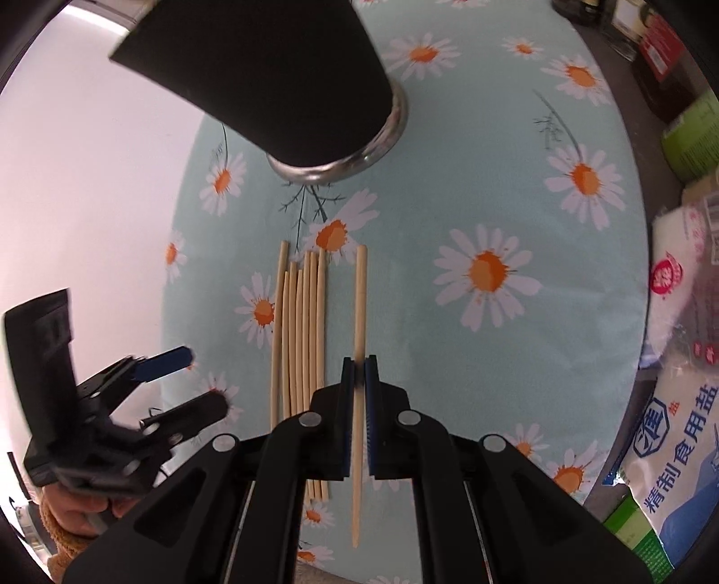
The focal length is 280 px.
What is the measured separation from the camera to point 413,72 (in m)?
0.157

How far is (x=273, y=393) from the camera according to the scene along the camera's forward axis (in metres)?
0.191

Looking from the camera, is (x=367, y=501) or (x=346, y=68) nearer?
(x=346, y=68)

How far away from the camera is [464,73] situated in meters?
0.144

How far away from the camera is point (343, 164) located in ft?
0.555

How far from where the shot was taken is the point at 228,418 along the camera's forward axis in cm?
21.3

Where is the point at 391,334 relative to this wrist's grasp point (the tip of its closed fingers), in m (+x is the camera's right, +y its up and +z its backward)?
(0.019, 0.014, -0.035)

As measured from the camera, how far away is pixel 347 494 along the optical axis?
0.173 meters

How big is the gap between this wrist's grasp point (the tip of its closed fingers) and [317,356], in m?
0.055

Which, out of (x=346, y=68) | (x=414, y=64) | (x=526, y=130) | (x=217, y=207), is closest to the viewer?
(x=346, y=68)

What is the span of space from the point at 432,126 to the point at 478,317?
12.9 centimetres

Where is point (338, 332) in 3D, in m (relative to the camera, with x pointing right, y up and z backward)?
(-0.012, -0.022, -0.176)

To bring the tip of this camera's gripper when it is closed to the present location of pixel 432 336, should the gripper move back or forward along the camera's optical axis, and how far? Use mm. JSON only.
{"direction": "forward", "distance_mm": 26}

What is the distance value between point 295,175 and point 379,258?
0.291ft

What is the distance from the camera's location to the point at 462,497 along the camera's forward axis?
47 mm

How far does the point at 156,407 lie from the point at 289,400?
58.51 inches

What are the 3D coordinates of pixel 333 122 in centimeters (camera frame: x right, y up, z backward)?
(-1.3, 9.8, -13.2)

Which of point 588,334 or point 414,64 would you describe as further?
point 414,64

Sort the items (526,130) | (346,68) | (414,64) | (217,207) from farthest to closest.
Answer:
(217,207) > (414,64) > (526,130) > (346,68)

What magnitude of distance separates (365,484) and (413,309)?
13.2 centimetres

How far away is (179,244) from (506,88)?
0.325 m

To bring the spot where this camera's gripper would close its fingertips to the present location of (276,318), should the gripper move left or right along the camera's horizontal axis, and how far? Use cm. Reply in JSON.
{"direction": "left", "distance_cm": 5.9}

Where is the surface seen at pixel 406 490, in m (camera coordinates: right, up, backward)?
(0.034, -0.135, -0.158)

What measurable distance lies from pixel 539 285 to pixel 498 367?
0.175ft

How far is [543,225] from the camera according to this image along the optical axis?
13.2cm

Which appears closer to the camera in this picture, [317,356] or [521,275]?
[521,275]

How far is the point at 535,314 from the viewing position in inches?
5.29
